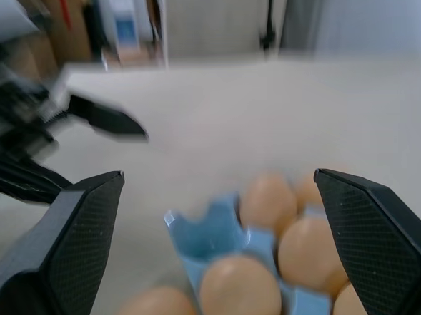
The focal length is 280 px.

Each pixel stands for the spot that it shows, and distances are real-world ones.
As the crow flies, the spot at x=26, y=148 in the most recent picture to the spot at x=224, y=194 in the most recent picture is 6.1 inches.
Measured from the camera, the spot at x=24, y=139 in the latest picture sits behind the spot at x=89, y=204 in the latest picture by 4.2 inches.
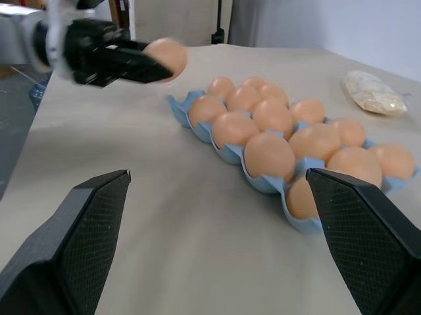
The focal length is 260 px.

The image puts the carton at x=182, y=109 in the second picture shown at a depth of 11.4 inches.
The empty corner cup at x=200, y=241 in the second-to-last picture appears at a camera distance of 7.6 inches.
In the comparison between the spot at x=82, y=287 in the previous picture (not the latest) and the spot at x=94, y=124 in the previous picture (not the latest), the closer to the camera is the spot at x=82, y=287 in the previous picture (not the latest).
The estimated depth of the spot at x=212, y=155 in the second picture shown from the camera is 11.2 inches.
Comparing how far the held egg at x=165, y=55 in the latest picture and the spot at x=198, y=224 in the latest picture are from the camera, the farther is the held egg at x=165, y=55 in the latest picture.
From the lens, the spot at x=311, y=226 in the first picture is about 6.8 inches away.
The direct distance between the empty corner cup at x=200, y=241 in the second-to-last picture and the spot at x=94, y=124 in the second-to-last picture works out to 5.0 inches.
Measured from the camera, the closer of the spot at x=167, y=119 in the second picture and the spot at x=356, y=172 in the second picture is the spot at x=356, y=172 in the second picture.
